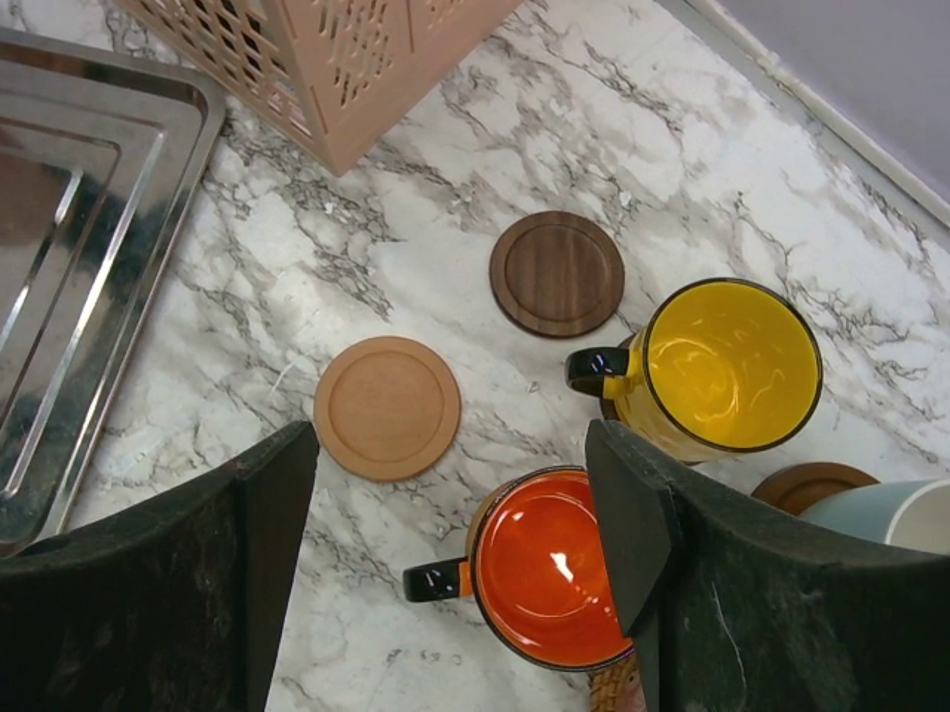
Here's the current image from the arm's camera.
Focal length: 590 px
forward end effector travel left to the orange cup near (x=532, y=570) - 37 millimeters.
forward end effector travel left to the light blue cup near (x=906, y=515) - 24 millimeters.
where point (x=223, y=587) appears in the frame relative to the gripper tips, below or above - Below.
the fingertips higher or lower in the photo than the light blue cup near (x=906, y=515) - Higher.
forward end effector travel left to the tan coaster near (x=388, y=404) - 128 millimeters.
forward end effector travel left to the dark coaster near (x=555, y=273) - 208 millimeters.
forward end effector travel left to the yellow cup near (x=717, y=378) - 135 millimeters.
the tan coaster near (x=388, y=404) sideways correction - 46 millimeters left.
